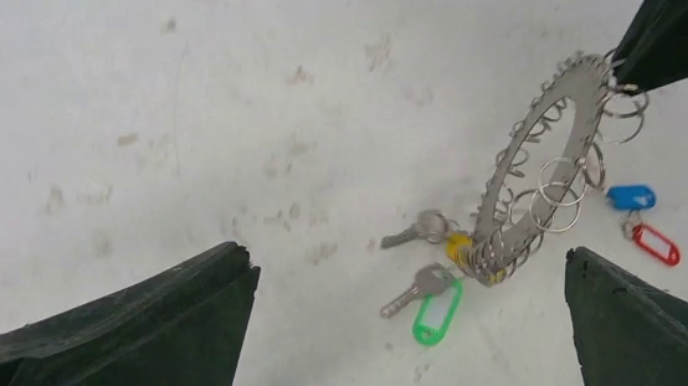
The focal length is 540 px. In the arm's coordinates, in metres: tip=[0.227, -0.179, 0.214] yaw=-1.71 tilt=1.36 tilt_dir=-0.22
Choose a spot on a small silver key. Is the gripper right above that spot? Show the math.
Small silver key: pixel (432, 279)
Where the gripper would land: (298, 362)
Gap right in the picture ≈ 0.084 m
Gap up in the picture ≈ 0.060 m
Picture right, in the arm's axes = (cos(yaw), sin(yaw)) = (cos(-1.71), sin(-1.71)) = (-0.139, -0.990)
Picture up, in the arm's axes = (-sin(yaw), cos(yaw)) = (0.990, -0.139)
Move = gap right * picture right + gap up * picture up = 0.084 * (-0.139, -0.990) + 0.060 * (0.990, -0.139) = (0.048, -0.091) m
Target = tip + move = (0.227, -0.179) + (0.048, -0.091) = (0.275, -0.270) m
Length of the move = sqrt(0.048^2 + (-0.091)^2) = 0.103 m
Lined up (within 0.02 m)? 0.103 >= 0.02, so no
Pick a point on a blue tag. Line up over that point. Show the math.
Blue tag: pixel (630, 196)
Where the gripper would land: (298, 362)
Gap right in the picture ≈ 0.259 m
Gap up in the picture ≈ 0.149 m
Picture right, in the arm's axes = (cos(yaw), sin(yaw)) = (cos(-1.71), sin(-1.71)) = (-0.139, -0.990)
Picture up, in the arm's axes = (-sin(yaw), cos(yaw)) = (0.990, -0.139)
Move = gap right * picture right + gap up * picture up = 0.259 * (-0.139, -0.990) + 0.149 * (0.990, -0.139) = (0.112, -0.277) m
Target = tip + move = (0.227, -0.179) + (0.112, -0.277) = (0.339, -0.456) m
Length of the move = sqrt(0.112^2 + (-0.277)^2) = 0.299 m
Lined up already (within 0.02 m)? 0.299 >= 0.02, so no
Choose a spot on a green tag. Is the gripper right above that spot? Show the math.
Green tag: pixel (436, 312)
Where the gripper would land: (298, 362)
Gap right in the picture ≈ 0.088 m
Gap up in the picture ≈ 0.038 m
Picture right, in the arm's axes = (cos(yaw), sin(yaw)) = (cos(-1.71), sin(-1.71)) = (-0.139, -0.990)
Picture up, in the arm's axes = (-sin(yaw), cos(yaw)) = (0.990, -0.139)
Move = gap right * picture right + gap up * picture up = 0.088 * (-0.139, -0.990) + 0.038 * (0.990, -0.139) = (0.025, -0.092) m
Target = tip + move = (0.227, -0.179) + (0.025, -0.092) = (0.252, -0.271) m
Length of the move = sqrt(0.025^2 + (-0.092)^2) = 0.095 m
Lined up (within 0.02 m)? 0.095 >= 0.02, so no
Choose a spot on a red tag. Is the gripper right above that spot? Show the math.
Red tag: pixel (656, 243)
Where the gripper would land: (298, 362)
Gap right in the picture ≈ 0.282 m
Gap up in the picture ≈ 0.111 m
Picture right, in the arm's axes = (cos(yaw), sin(yaw)) = (cos(-1.71), sin(-1.71)) = (-0.139, -0.990)
Picture up, in the arm's axes = (-sin(yaw), cos(yaw)) = (0.990, -0.139)
Move = gap right * picture right + gap up * picture up = 0.282 * (-0.139, -0.990) + 0.111 * (0.990, -0.139) = (0.071, -0.295) m
Target = tip + move = (0.227, -0.179) + (0.071, -0.295) = (0.298, -0.474) m
Length of the move = sqrt(0.071^2 + (-0.295)^2) = 0.303 m
Lined up (within 0.02 m)? 0.303 >= 0.02, so no
